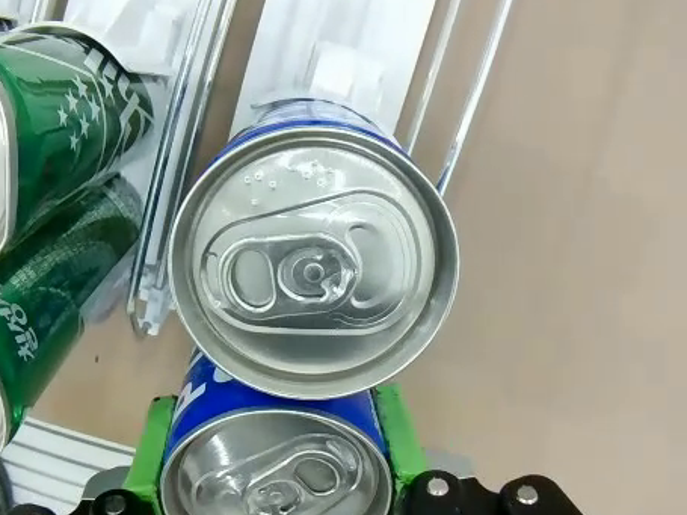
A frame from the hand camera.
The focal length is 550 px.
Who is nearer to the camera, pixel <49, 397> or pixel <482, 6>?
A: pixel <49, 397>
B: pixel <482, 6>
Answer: B
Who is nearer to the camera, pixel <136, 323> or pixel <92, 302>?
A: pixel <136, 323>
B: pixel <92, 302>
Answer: B
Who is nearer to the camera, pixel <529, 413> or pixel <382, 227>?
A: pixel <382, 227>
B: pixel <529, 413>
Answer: A
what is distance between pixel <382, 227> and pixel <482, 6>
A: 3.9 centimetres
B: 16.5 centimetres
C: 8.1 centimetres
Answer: B
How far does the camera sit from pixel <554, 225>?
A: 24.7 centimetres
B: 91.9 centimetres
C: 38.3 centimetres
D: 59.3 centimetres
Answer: A
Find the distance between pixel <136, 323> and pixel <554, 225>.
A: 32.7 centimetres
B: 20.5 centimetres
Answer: B
